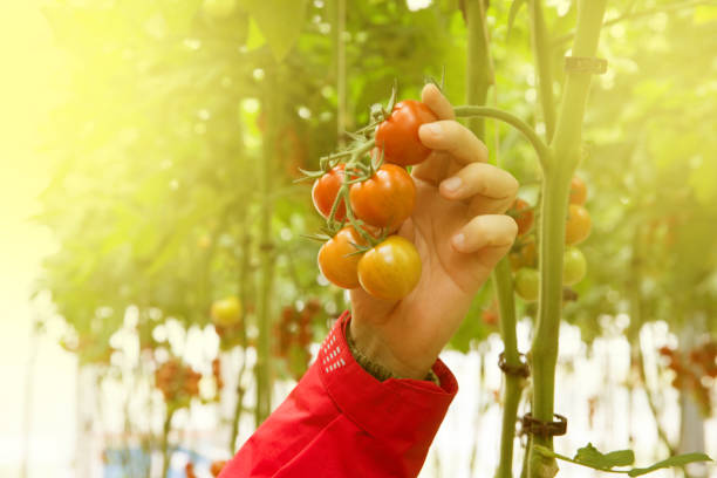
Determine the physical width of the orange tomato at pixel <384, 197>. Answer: roughly 55 millimetres
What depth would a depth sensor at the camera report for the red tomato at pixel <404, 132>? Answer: roughly 865 millimetres
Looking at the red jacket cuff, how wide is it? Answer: roughly 128 millimetres
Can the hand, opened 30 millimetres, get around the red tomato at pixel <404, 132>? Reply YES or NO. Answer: NO
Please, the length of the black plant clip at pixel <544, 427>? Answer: roughly 40 millimetres
